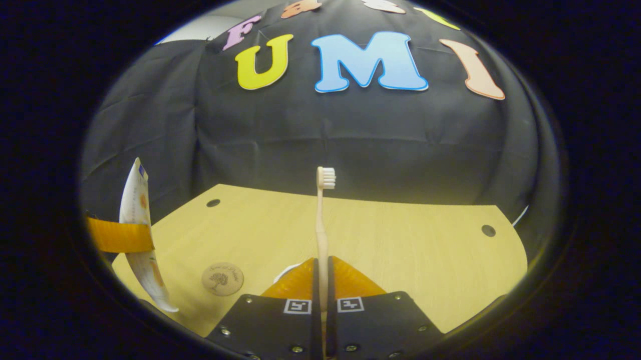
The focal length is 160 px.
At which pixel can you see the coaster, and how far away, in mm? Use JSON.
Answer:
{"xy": [223, 279], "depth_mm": 204}

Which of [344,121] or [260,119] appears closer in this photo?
[344,121]

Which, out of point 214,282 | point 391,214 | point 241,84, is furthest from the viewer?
point 241,84

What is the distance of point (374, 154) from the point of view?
0.461m

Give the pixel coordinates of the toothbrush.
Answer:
(322,243)

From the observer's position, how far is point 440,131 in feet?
1.143

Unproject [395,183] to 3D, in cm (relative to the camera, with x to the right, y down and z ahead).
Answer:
(23.0, -0.3, 46.5)

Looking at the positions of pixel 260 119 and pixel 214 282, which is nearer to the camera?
pixel 214 282

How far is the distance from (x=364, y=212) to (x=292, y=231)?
0.187 metres

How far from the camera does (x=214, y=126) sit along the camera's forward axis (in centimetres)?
67.6

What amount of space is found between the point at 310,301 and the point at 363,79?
1.813ft

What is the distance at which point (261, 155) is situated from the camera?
0.628 metres

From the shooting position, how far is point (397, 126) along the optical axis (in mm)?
401

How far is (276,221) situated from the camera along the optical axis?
0.387 meters

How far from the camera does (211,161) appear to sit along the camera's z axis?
2.497ft

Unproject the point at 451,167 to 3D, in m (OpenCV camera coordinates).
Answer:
(0.394, -0.057, 0.369)

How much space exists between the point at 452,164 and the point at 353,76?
1.413 ft

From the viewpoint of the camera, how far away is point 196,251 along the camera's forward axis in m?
0.258

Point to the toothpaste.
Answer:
(135, 203)

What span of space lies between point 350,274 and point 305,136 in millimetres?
506
